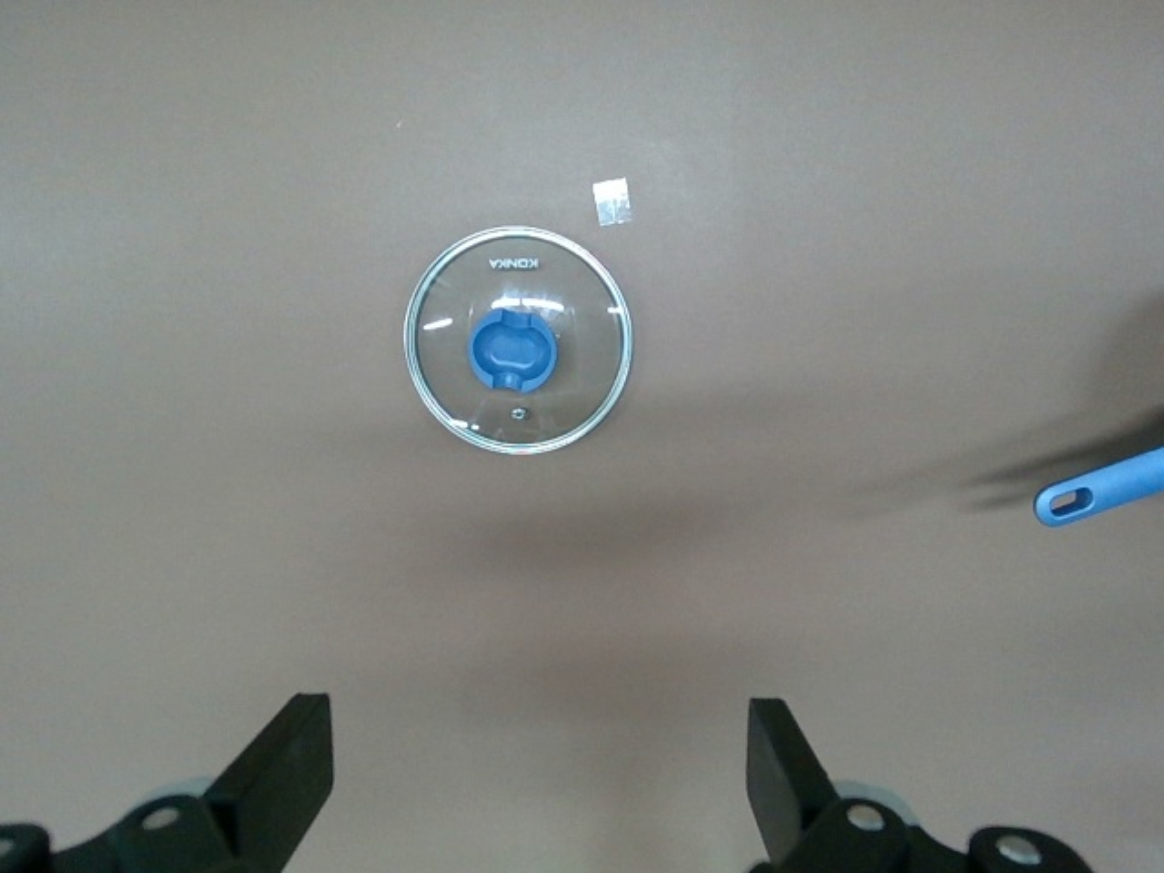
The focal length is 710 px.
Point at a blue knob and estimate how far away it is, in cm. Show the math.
Location: (511, 344)
Opposite edges: (470, 345), (555, 356)
Size in pixels = √((555 - 470)² + (356 - 345)²) = 86 px
Real size ≈ 6.0 cm
Depth = focal length · real size / size in pixels = 710 · 6.0 / 86 = 49.5 cm
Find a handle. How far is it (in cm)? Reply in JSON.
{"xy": [1068, 501], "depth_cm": 46.6}
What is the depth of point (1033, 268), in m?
0.519
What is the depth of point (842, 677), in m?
0.599
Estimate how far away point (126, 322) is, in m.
0.533
